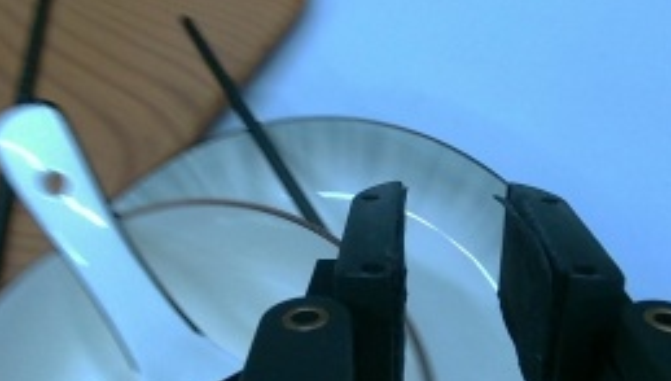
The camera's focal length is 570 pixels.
Which sits closer to the camera, point x=164, y=304 or the plate at x=426, y=156, in this frame?
=> point x=164, y=304
Which sits closer to the camera, point x=288, y=102 or point x=32, y=169, in this frame?
=> point x=32, y=169
Which sits closer to the camera, point x=19, y=364 or point x=371, y=94, in this frame?
=> point x=19, y=364
Could you estimate how far point x=433, y=115 is from the camera?
=> 23.7 cm
Please report the distance between the lens and point x=327, y=45.
=> 25.4 cm
